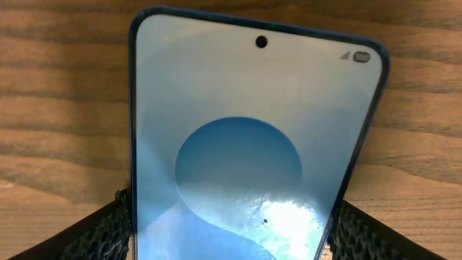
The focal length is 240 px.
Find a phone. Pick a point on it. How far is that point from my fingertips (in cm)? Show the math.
Where the fingertips would meet: at (230, 213), depth ≈ 9.5 cm
Phone: at (255, 91), depth ≈ 7.2 cm
Forward = object depth − fingertip depth = 7.2 − 9.5 = -2.3 cm
Right of the fingertips ≈ 0.8 cm
Down from the fingertips ≈ -4.6 cm
Straight-line distance = √(forward² + right² + down²) = √((-2.3)² + 0.8² + (-4.6)²) = 5.2 cm
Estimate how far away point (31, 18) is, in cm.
7.3
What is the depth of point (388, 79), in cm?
7.6
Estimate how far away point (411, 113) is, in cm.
8.0
